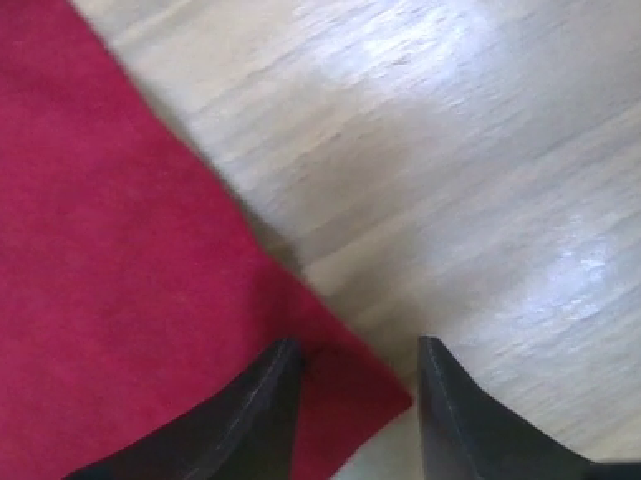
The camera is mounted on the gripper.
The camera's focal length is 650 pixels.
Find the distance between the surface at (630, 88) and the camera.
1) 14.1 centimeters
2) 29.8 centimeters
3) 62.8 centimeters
1
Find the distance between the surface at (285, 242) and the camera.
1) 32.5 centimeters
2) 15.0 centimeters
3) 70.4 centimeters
2
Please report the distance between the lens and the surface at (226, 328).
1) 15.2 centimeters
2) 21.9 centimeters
1
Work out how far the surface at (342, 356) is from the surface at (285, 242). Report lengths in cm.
3.0 centimeters.
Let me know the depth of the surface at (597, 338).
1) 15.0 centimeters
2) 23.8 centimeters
1
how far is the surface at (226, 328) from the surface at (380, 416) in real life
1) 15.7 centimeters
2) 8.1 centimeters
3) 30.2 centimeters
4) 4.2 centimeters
4
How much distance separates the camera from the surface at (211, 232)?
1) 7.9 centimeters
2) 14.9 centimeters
2
